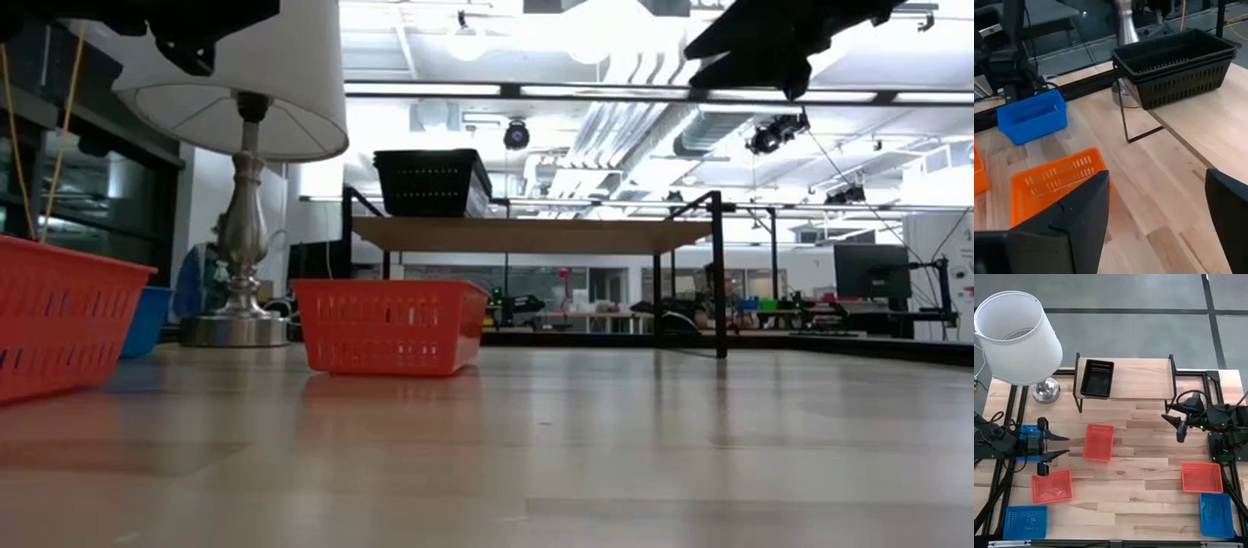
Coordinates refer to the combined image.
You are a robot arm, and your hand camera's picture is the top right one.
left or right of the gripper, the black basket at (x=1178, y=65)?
Right
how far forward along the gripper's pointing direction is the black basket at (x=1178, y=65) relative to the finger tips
9.3 in
